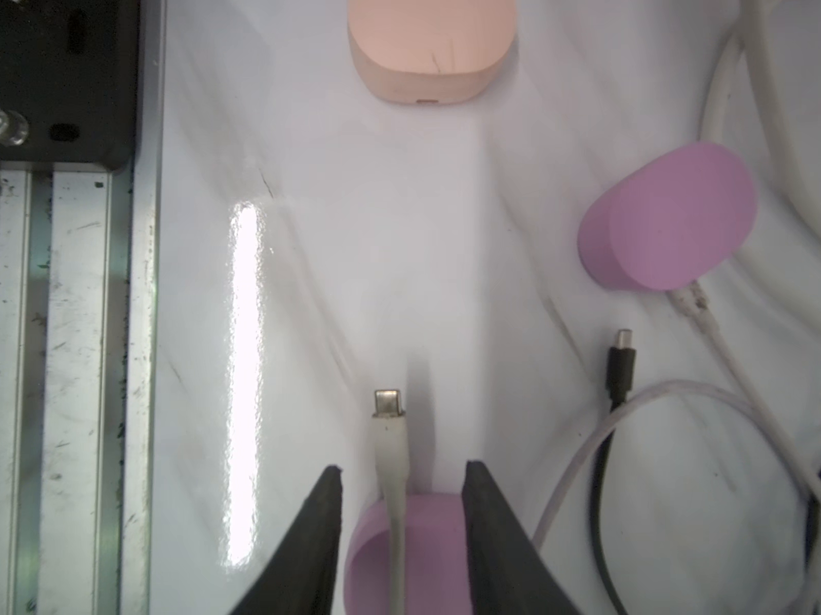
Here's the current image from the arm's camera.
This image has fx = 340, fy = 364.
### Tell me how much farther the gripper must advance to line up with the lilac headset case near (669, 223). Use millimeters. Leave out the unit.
52

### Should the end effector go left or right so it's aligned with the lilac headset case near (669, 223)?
right

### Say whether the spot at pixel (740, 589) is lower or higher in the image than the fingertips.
lower

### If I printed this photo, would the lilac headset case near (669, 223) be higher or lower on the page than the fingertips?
higher

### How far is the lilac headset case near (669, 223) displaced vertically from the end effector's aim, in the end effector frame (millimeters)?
56 up

